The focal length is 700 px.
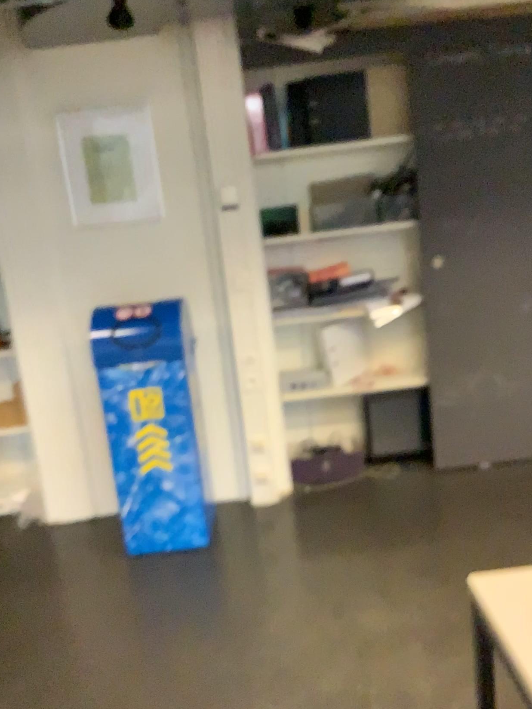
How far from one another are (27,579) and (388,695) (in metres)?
1.64

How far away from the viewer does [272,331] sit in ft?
11.7

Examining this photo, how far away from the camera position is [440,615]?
7.84 feet

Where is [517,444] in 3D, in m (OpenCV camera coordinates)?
(1.28, 0.46, 3.55)

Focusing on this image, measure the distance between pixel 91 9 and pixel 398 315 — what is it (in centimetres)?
199

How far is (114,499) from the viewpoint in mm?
3472

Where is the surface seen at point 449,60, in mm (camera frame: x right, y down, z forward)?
(829, -1326, 3152)

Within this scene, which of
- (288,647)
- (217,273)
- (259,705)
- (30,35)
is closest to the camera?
(259,705)

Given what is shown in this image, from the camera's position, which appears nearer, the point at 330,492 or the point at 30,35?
the point at 30,35

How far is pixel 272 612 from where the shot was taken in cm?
253

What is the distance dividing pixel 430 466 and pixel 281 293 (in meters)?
1.20

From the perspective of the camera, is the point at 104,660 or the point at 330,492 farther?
the point at 330,492

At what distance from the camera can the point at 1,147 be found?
3.12 meters

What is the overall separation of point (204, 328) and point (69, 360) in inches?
26.2

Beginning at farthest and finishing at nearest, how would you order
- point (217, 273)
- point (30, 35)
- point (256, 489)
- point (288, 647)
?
point (256, 489), point (217, 273), point (30, 35), point (288, 647)

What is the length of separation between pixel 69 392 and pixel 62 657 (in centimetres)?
131

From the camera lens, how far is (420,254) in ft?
11.0

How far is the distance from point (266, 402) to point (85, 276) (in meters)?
1.03

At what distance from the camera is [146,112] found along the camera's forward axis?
10.3ft

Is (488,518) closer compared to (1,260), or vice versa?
(488,518)

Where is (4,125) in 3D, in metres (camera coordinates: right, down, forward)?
(-1.15, -1.01, 3.10)

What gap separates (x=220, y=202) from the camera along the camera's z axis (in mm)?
3143

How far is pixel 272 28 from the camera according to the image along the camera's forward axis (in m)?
3.19
